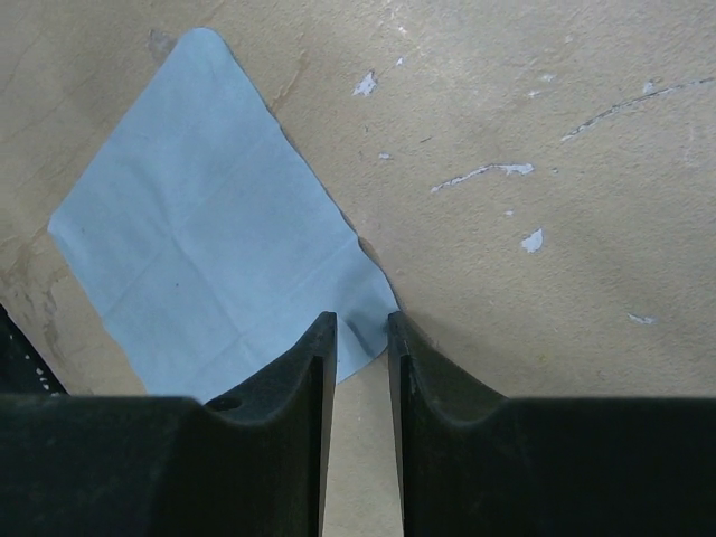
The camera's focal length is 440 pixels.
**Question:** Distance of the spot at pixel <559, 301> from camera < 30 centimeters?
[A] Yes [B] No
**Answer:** [A]

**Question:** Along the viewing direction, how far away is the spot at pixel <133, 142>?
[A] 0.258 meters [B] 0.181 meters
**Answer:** [B]

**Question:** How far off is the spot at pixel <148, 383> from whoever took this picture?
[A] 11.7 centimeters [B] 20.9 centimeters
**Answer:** [B]

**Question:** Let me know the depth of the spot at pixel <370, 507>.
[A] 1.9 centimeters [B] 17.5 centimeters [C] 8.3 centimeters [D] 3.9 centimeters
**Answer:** [B]

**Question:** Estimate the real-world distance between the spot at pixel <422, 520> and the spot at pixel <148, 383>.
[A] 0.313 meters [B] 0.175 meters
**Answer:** [B]

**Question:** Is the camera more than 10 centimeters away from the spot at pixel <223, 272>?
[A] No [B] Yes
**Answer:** [B]

